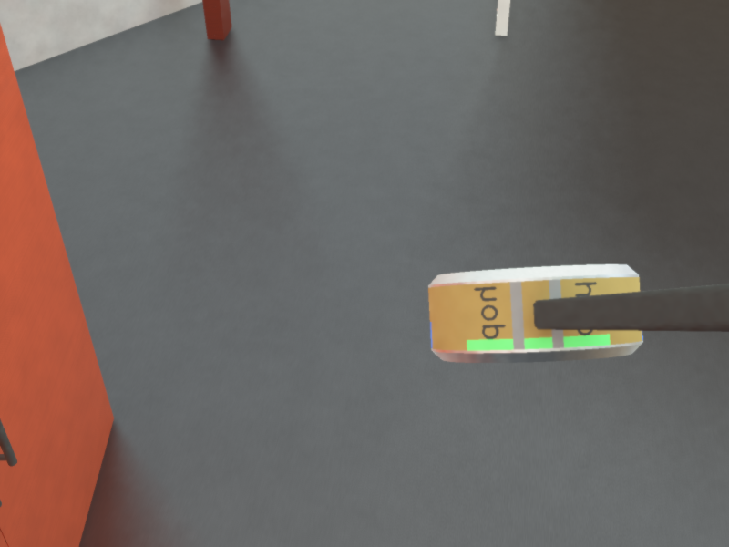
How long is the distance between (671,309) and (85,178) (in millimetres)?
2059

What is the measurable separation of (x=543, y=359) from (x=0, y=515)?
95.4cm

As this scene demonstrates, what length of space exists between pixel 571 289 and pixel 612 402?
1346 mm

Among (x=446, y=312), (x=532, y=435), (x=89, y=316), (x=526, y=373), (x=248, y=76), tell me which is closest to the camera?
(x=446, y=312)

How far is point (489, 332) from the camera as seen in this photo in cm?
33.1

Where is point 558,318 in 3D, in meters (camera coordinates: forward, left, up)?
(0.313, -0.068, -0.016)

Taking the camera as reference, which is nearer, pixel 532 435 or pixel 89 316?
pixel 532 435

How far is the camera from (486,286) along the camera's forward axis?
1.090ft

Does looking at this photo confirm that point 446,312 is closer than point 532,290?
No

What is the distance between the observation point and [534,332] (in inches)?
12.80

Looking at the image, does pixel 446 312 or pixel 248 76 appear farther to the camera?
pixel 248 76

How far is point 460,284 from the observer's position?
34.0cm

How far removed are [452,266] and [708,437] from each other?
2.037 ft

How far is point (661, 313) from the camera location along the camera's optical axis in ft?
0.957

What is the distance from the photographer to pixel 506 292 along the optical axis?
328 mm

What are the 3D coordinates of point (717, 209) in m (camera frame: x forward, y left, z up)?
(2.050, -0.813, 0.148)

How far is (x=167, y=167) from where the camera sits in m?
2.212

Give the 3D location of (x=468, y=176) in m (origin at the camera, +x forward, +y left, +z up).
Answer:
(2.166, -0.254, 0.236)

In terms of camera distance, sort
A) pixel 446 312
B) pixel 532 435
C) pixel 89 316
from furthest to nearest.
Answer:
pixel 89 316 > pixel 532 435 > pixel 446 312

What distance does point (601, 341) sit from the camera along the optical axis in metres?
0.328

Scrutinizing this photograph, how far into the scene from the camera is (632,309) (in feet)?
0.975

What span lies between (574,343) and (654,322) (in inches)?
1.51

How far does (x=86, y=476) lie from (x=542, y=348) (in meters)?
1.244
